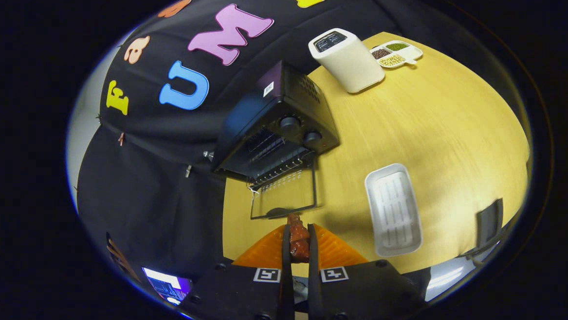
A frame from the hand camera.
The white tray @ (393,209) — depth? Roughly is fine.
Answer: 21 cm
Let me check the distance from the white tray @ (393,209) to the black toaster oven @ (273,131). Roughly is fine.
Answer: 26 cm
Let me know the depth of the spot at pixel (333,95). Roughly is fine.
Answer: 43 cm
How far off is the black toaster oven @ (273,131) from whoever took this picture? Roughly is fine.
Answer: 29 cm
Who's farther from the camera here, the spot at pixel (410,132) or the spot at pixel (411,254)?
Answer: the spot at pixel (410,132)
Which is the more distant of the spot at pixel (180,149) and the spot at pixel (257,68)?
Answer: the spot at pixel (180,149)
